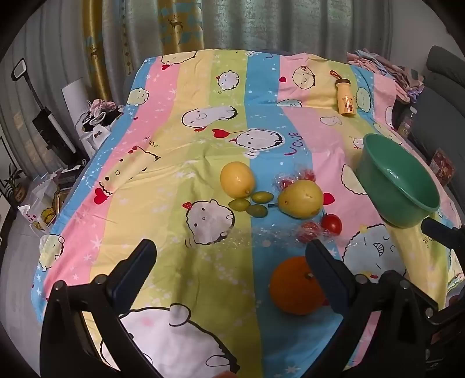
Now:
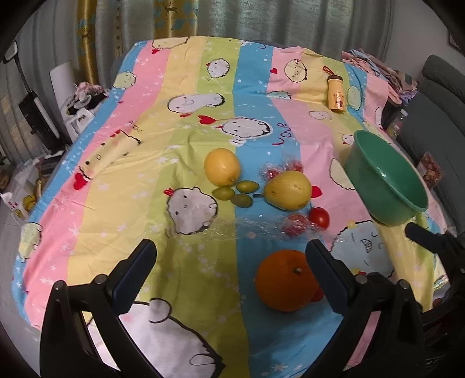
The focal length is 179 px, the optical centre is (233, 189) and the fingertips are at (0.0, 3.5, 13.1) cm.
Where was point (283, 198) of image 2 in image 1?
[296, 207]
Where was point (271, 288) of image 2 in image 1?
[284, 293]
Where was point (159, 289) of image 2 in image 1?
[179, 295]
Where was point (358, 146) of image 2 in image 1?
[367, 151]
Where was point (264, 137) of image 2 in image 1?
[277, 147]
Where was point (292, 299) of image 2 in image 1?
[304, 303]
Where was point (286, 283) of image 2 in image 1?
[298, 288]
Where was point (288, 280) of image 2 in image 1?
[300, 285]
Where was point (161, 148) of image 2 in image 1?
[178, 163]
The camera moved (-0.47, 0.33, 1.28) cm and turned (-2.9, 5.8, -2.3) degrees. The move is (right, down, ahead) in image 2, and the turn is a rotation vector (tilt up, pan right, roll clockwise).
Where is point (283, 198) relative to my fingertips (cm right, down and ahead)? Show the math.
In image 1: (296, 207)
Lens distortion: small
Without the rotation = (296, 207) rotated by (2.9, -5.8, 2.3) degrees = (276, 200)
Disparity in x = 276 - 283 = -7 px, too small to triangulate
Depth by eye ~ 21.9 cm
Right of the camera ~ 6.3 cm
Down from the camera ~ 1.1 cm
From the fingertips = (right, down, depth) - fingertips = (6.3, 1.1, 21.9) - (0.0, 3.5, 13.1) = (6.3, -2.4, 8.8) cm
Between the fingers? no
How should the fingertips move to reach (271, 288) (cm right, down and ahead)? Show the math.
In image 1: (284, 293)
Lens distortion: too large to triangulate
Depth by eye ~ 13.9 cm
Right of the camera ~ 3.4 cm
Down from the camera ~ 8.8 cm
From the fingertips = (right, down, depth) - fingertips = (3.4, 8.8, 13.9) - (0.0, 3.5, 13.1) = (3.4, 5.3, 0.8) cm
Between the fingers? no
